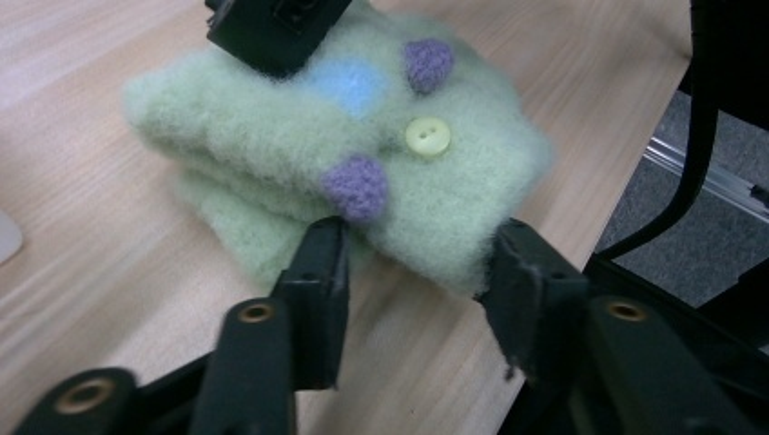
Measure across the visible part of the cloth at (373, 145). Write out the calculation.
True span ≈ 11.1 cm
Opposite edges: (138, 132), (549, 155)
Span in pixels = sqrt((549 - 138)^2 + (155 - 132)^2) = 412 px
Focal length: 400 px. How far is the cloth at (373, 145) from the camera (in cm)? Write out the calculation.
Distance from the camera = focal length * true span / span in pixels = 400 * 11.1 / 412 = 10.8 cm
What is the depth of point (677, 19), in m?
0.195
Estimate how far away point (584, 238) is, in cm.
13.2
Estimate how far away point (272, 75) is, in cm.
10.9
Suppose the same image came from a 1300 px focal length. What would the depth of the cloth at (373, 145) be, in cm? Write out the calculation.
Distance from the camera = focal length * true span / span in pixels = 1300 * 11.1 / 412 = 35.0 cm
